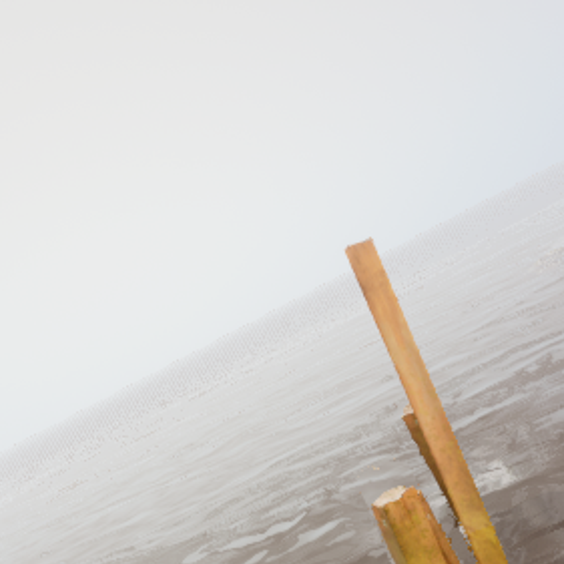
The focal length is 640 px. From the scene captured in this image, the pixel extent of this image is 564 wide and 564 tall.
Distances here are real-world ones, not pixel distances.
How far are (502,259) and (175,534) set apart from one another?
46.8m

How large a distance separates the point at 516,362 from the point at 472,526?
18039 mm

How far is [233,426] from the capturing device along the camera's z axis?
140ft

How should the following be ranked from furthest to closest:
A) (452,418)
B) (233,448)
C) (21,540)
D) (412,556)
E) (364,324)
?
1. (364,324)
2. (21,540)
3. (233,448)
4. (452,418)
5. (412,556)

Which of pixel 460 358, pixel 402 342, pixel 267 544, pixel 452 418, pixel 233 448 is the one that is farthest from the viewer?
pixel 233 448

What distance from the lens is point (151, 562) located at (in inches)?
820

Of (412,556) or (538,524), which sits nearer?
(412,556)

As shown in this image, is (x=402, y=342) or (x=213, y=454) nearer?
(x=402, y=342)

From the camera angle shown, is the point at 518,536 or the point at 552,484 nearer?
the point at 518,536

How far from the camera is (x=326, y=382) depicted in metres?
41.5

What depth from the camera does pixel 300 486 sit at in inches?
835

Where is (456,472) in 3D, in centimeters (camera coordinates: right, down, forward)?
(190, 210, 667)

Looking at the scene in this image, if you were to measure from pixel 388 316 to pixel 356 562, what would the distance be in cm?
883

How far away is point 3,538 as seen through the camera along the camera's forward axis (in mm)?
44726

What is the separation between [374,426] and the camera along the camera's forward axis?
2433 cm

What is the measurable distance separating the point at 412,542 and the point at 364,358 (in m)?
37.9

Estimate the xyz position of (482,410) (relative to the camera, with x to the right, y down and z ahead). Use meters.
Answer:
(6.33, 4.17, 19.77)

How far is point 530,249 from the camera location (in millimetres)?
57644

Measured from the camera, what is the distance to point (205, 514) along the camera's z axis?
77.5 ft

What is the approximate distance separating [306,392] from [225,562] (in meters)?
24.4

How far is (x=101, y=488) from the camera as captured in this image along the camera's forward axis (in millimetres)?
44886

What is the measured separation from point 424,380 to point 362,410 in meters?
22.0

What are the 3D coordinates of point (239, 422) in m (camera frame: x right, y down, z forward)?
(-2.89, 9.91, 42.99)
